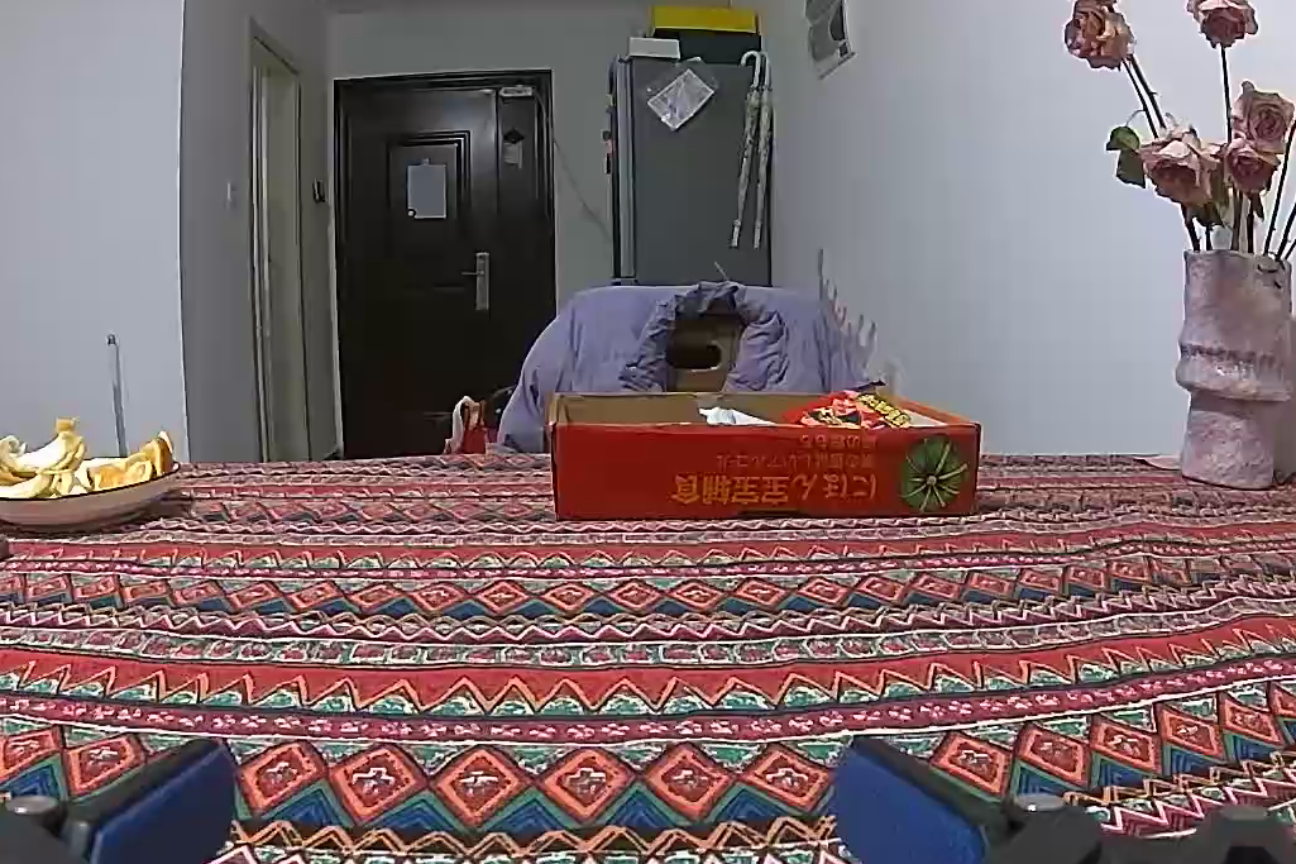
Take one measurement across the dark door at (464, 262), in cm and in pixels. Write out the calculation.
Physical span ≈ 117.4 cm
Endpoints: (338, 267), (554, 260)
Span in the image = sqrt((554 - 338)^2 + (267 - 260)^2) = 216 px
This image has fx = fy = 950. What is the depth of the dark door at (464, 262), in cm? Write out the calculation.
Distance = focal length * physical span / span in the image = 950 * 117.4 / 216 = 516.3 cm
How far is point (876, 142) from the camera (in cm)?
211.5
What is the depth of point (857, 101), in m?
2.225
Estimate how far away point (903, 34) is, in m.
1.863
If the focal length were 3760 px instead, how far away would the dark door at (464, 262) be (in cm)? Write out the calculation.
Distance = focal length * physical span / span in the image = 3760 * 117.4 / 216 = 2043.6 cm
